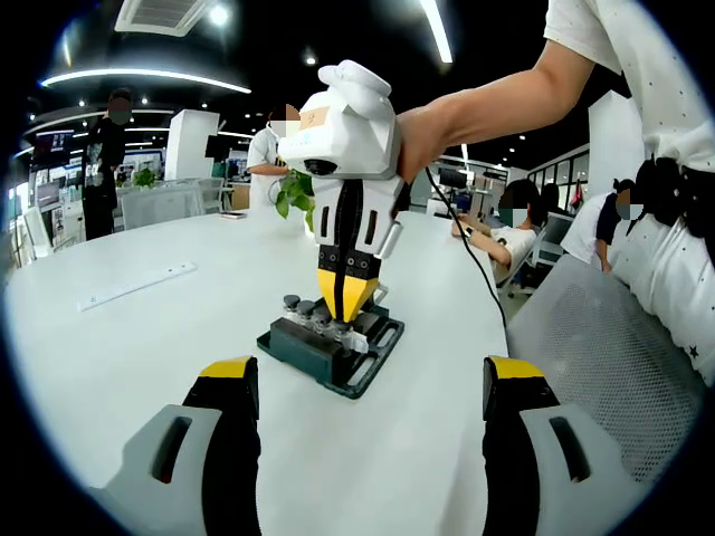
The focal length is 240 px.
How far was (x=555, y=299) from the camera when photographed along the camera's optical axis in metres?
0.257

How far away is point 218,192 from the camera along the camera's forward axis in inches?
103.76

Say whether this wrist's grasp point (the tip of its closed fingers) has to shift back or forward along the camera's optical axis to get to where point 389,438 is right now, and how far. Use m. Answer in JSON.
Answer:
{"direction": "forward", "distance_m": 0.048}

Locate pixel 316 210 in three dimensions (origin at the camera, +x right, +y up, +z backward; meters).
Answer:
(-0.044, 0.045, -0.210)

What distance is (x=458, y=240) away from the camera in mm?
1046

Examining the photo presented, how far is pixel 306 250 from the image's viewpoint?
2.102 feet

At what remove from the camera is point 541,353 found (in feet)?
0.765

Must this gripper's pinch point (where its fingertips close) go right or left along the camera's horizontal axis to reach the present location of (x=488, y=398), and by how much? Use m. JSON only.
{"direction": "right", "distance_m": 0.053}

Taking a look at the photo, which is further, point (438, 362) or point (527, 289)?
point (527, 289)

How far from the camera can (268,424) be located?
159 mm

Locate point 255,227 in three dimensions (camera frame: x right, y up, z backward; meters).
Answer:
(-0.424, 0.127, -0.838)

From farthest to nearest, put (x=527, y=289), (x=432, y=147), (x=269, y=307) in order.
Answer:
(x=527, y=289), (x=269, y=307), (x=432, y=147)

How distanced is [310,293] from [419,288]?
0.226 meters

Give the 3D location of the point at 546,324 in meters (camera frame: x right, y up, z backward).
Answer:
(0.256, -0.091, -0.252)

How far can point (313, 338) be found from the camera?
224 millimetres

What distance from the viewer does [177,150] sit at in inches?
137.27

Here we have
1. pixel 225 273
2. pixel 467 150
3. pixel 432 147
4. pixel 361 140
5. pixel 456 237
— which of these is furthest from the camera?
pixel 467 150

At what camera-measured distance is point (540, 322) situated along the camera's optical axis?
0.269m

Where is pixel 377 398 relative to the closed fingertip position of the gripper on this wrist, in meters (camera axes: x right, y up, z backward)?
(0.008, -0.082, -0.095)

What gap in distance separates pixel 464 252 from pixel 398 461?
0.802 metres

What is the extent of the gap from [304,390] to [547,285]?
14.48 inches

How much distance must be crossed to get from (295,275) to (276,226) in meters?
0.485

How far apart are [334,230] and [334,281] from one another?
4.5cm

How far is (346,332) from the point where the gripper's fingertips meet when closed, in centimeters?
11.6

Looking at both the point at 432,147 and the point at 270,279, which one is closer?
the point at 432,147

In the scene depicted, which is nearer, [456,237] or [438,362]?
[438,362]

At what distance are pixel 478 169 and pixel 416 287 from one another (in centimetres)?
619.2
